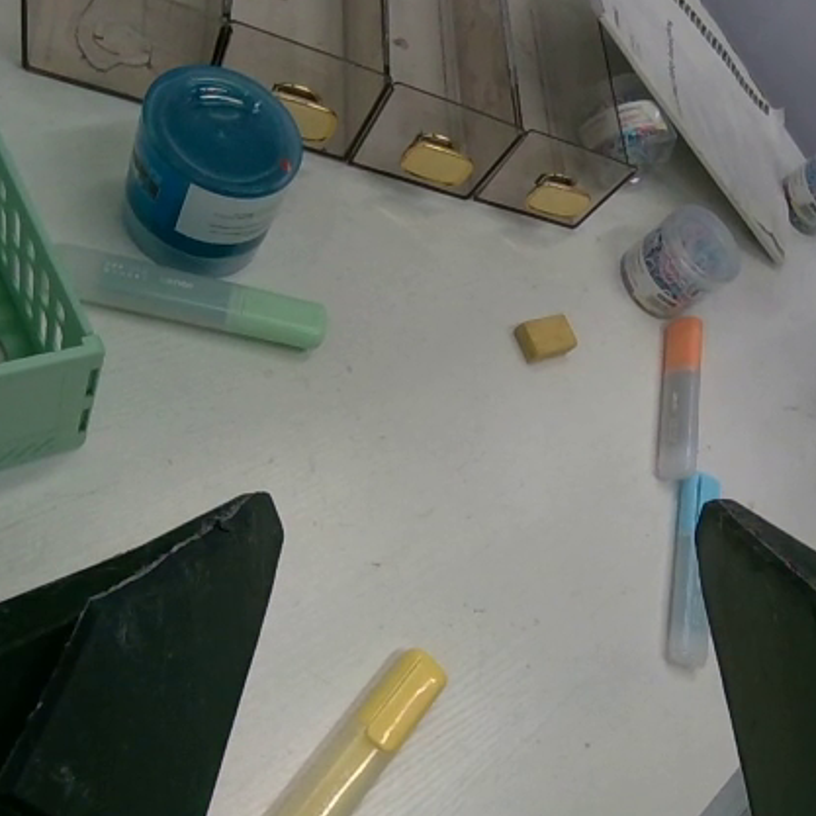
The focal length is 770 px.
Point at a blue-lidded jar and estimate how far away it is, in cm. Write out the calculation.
Pixel: (216, 161)
Edge pixels: (188, 268), (237, 72)
Size in the image = √((237 − 188)² + (268 − 72)²) = 202 px
True size ≈ 8.8 cm
Depth = focal length × true size ÷ size in the image = 770 × 8.8 ÷ 202 = 33.5 cm
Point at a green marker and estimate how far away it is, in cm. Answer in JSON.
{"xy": [116, 282], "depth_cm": 32.7}
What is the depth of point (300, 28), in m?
0.45
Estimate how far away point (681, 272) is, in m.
0.49
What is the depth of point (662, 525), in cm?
46.0
